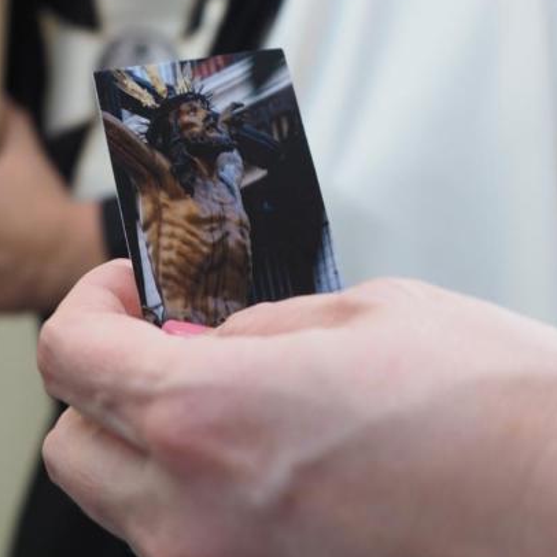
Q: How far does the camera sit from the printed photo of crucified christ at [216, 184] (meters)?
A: 0.597 m
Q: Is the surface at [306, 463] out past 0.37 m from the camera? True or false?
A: True
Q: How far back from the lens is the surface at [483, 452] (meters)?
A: 0.543 m
